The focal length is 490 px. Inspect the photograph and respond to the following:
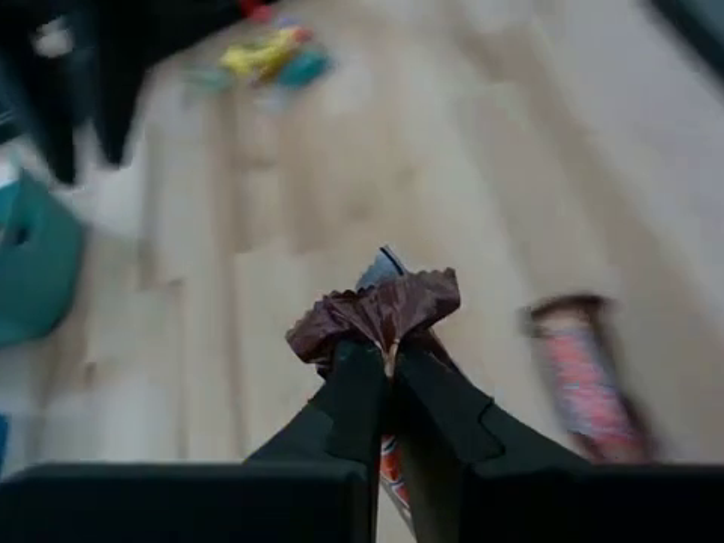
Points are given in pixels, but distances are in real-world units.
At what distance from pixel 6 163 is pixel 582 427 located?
0.601 metres

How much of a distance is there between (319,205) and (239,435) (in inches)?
6.30

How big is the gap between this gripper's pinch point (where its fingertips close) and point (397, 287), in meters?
0.017

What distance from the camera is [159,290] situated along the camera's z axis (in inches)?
14.13

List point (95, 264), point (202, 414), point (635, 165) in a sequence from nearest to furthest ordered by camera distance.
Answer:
1. point (635, 165)
2. point (202, 414)
3. point (95, 264)

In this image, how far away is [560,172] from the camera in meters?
0.293

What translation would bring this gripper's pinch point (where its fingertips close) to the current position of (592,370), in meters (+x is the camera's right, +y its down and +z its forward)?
(0.095, 0.023, 0.108)

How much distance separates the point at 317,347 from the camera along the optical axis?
0.110 meters

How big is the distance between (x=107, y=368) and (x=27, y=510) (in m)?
0.350

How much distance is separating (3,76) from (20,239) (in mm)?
196

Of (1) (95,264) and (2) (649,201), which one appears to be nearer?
(2) (649,201)

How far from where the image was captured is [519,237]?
0.929 feet

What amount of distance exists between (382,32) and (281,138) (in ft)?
0.400

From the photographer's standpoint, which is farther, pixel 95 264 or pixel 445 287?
pixel 95 264

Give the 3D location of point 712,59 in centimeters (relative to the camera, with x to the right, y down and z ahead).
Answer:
(20.4, -12.3, 29.1)

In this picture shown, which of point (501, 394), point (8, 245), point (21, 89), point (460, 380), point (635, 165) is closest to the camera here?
point (460, 380)

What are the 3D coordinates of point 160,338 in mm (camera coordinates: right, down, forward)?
(-142, 47, 339)

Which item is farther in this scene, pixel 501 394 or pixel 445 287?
pixel 501 394

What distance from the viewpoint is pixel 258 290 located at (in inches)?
12.93

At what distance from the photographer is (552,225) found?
0.279m

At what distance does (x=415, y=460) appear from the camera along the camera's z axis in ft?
0.270

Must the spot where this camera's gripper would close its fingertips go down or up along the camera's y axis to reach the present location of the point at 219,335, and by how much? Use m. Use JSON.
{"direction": "down", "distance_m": 0.023}

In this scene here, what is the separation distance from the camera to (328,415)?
2.75 inches

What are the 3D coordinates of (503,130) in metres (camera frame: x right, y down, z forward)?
(0.091, -0.091, 0.320)

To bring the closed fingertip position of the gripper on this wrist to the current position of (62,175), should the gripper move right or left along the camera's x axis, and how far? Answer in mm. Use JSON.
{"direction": "left", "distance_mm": 127}

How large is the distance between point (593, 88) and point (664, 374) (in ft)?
0.596

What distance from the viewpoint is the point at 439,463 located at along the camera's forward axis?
6.9 cm
